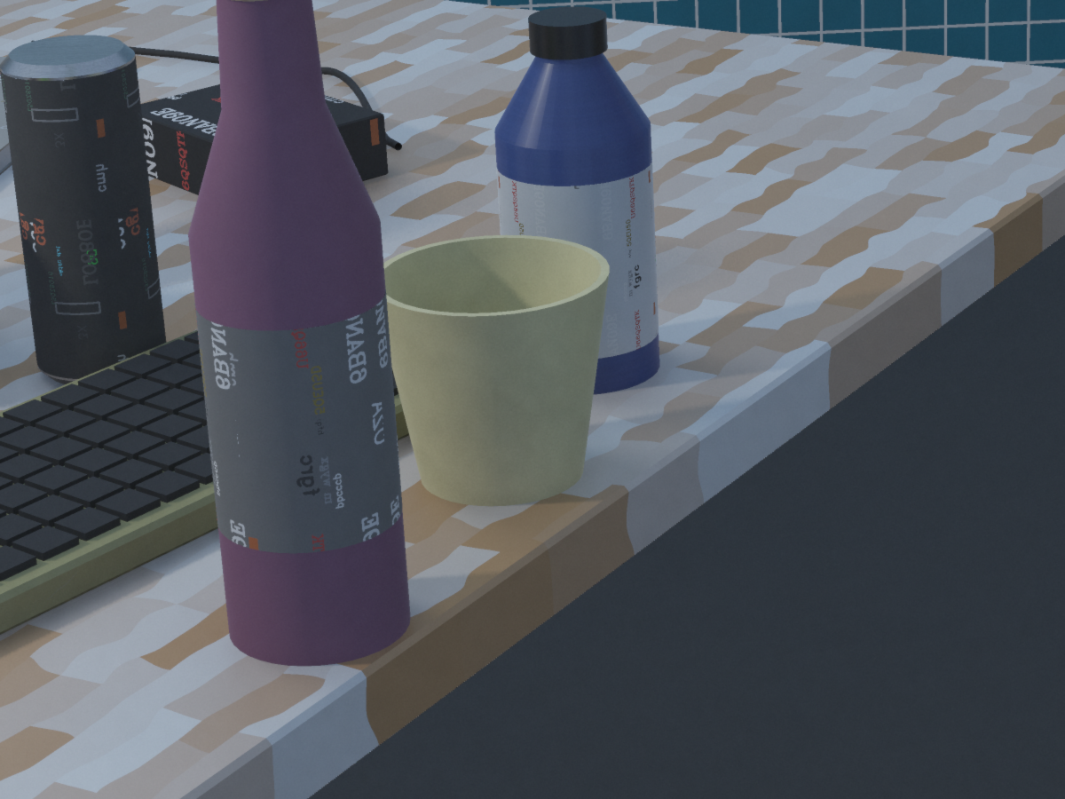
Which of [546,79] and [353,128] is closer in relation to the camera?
[546,79]

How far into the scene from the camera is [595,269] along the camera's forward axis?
1.03 m

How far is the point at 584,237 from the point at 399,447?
0.11 m

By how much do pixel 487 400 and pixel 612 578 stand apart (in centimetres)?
157.0

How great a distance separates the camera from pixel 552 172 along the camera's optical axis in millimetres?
1080

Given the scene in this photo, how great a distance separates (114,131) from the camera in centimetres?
111.2

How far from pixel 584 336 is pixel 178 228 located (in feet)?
1.25

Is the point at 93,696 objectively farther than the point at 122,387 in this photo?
No

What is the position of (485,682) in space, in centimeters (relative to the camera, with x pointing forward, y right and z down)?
(238.3, -3.9, 23.7)

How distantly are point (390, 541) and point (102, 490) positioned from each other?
0.14m

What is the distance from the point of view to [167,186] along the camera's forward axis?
1393mm

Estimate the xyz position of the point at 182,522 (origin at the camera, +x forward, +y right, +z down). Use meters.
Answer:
(0.996, -0.123, 0.043)

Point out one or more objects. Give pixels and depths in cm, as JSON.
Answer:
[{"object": "bottle", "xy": [586, 178], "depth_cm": 108.0}, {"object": "can", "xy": [82, 202], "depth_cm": 111.5}]

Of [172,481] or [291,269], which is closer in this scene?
[291,269]

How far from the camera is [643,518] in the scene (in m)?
1.04

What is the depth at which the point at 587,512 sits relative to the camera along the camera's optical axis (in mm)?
1010

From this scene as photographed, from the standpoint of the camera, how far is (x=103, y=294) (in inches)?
44.51

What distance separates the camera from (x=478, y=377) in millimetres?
991
